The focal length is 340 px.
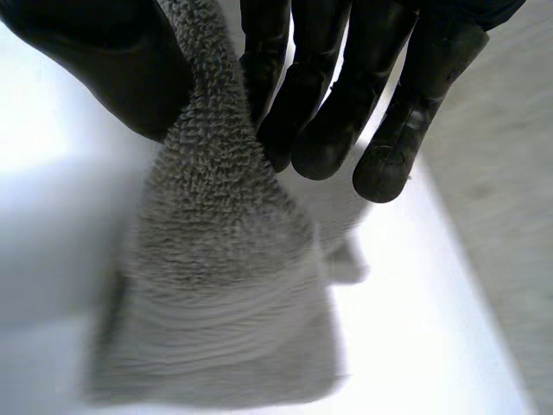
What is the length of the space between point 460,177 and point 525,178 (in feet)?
0.320

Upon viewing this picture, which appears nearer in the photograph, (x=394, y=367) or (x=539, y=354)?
(x=394, y=367)

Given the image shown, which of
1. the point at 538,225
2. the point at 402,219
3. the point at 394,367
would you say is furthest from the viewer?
the point at 538,225

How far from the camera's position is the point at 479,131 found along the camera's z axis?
0.598m

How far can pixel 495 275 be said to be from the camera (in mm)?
599

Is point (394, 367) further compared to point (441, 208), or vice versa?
point (441, 208)

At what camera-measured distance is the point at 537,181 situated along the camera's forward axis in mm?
549

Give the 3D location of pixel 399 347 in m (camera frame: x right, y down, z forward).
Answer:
(0.128, 0.144, 0.343)

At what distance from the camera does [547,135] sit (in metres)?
0.536

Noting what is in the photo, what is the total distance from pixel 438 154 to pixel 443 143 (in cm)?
2.2

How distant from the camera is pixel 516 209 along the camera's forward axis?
0.571 metres

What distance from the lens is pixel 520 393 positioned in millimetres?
549

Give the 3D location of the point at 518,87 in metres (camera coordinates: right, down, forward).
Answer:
(0.404, -0.192, 0.555)

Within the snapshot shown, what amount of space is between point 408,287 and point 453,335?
112mm

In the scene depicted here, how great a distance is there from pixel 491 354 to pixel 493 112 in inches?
15.61

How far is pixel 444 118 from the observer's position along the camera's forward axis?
24.93 inches

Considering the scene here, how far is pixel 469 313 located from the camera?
0.523 metres
